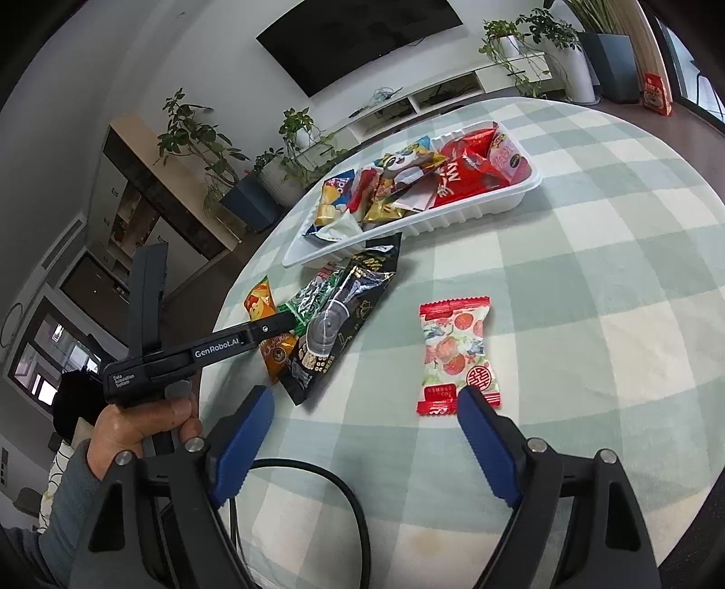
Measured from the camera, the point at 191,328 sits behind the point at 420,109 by 661mm.
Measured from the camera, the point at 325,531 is 122mm away.
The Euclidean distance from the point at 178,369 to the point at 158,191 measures 3177mm.
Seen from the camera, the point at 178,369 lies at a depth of 149mm.
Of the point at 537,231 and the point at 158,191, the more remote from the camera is the point at 158,191.
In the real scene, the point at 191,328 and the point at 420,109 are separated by 2518mm, point to point.
